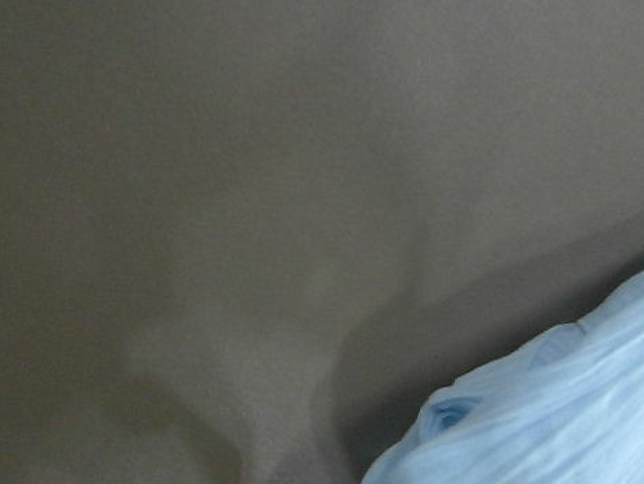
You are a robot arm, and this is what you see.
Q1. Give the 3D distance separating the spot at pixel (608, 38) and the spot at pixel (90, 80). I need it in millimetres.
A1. about 133 mm

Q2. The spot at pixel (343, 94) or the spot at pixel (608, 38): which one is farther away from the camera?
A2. the spot at pixel (608, 38)

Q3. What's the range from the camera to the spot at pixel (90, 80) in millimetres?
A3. about 129 mm

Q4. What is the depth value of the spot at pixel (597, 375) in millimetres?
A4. about 182 mm

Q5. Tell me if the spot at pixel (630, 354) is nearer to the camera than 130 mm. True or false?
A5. false

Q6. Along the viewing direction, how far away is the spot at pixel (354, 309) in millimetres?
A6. about 161 mm

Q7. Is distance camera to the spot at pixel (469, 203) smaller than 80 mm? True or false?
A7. false

